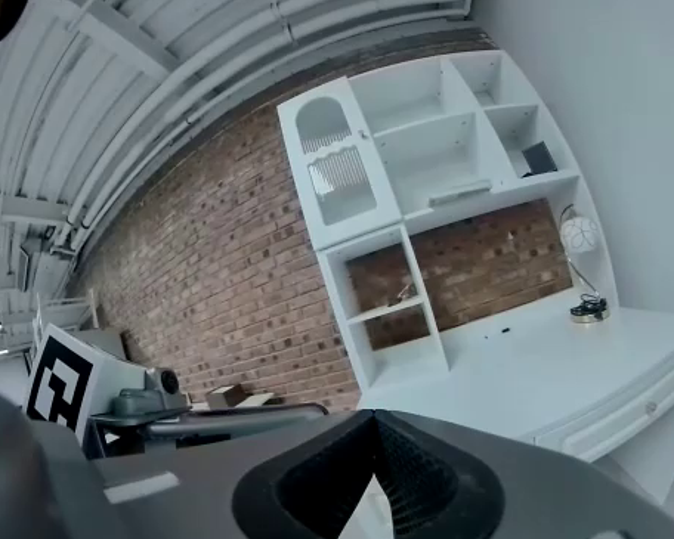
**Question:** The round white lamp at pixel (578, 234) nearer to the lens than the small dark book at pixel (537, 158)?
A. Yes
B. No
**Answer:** A

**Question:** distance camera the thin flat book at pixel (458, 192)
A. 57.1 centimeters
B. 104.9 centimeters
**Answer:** A

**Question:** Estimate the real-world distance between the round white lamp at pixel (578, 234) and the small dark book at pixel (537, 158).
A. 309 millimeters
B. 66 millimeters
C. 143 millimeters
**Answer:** A

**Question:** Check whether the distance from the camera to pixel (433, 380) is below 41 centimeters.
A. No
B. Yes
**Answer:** A

